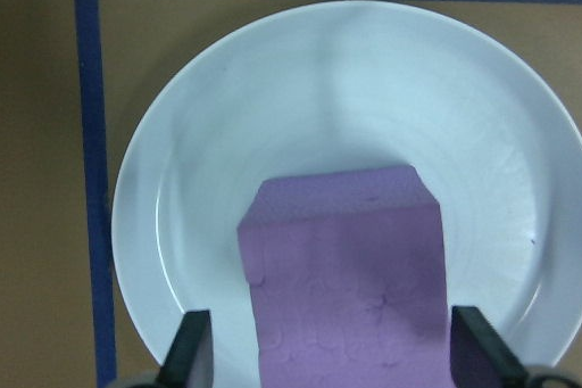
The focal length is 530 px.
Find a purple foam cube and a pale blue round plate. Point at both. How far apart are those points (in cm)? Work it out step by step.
Purple foam cube: at (344, 289), depth ≈ 15.7 cm
Pale blue round plate: at (209, 154), depth ≈ 21.1 cm
Offset across the image ≈ 6.2 cm
Depth offset = 21.1 − 15.7 = 5.4 cm
Straight-line distance = √(offset across the image² + depth offset²) = √(6.2² + 5.4²) = 8.2 cm
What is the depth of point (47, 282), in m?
0.236
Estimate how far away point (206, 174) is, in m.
0.213
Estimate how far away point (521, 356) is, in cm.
21.7
